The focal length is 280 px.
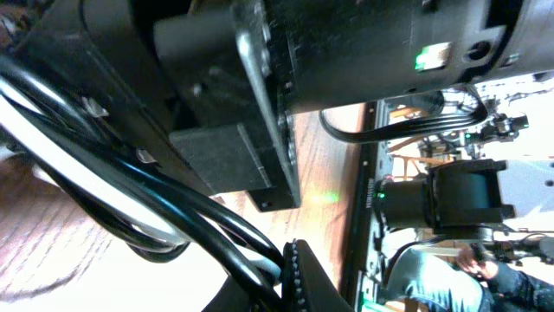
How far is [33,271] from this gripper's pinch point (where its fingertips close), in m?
0.110

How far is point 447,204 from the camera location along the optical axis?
305mm

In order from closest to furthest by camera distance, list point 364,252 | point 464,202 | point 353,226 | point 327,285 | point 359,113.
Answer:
1. point 327,285
2. point 464,202
3. point 364,252
4. point 353,226
5. point 359,113

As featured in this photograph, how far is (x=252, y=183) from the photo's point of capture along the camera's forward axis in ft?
0.246

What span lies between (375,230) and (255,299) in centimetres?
33.0

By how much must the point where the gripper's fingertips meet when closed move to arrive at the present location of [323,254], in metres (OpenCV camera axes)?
(0.050, 0.074, 0.215)

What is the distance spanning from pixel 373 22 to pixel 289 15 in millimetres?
20

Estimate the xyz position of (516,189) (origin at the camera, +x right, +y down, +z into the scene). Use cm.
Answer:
(23.0, 3.2, 27.0)

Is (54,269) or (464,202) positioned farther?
(464,202)

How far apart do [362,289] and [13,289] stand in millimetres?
312

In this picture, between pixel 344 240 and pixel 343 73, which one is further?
pixel 344 240

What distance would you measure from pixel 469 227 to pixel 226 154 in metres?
0.328

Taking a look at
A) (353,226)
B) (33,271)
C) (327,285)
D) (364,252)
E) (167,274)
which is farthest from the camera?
(353,226)

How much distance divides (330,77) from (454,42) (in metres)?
0.031

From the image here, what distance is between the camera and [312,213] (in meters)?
0.304

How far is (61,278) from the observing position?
0.128 meters

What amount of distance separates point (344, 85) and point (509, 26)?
40mm

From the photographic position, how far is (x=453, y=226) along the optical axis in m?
0.311

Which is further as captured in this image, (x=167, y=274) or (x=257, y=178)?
(x=167, y=274)

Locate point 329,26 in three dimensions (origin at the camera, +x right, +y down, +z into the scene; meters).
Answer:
(0.012, -0.031, 0.066)

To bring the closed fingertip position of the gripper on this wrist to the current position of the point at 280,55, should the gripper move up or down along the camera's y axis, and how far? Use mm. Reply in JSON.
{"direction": "up", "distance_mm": 59}

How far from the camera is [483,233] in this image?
29.2 cm

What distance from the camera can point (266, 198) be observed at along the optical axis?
0.271 ft

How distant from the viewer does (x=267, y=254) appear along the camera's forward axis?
0.080 metres

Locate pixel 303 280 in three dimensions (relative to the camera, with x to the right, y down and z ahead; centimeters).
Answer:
(0.6, 2.9, 6.6)

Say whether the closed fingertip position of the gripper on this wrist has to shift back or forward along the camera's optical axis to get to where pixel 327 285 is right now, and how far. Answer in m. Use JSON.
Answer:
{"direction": "back", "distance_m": 0.031}

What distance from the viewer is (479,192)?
0.289 m
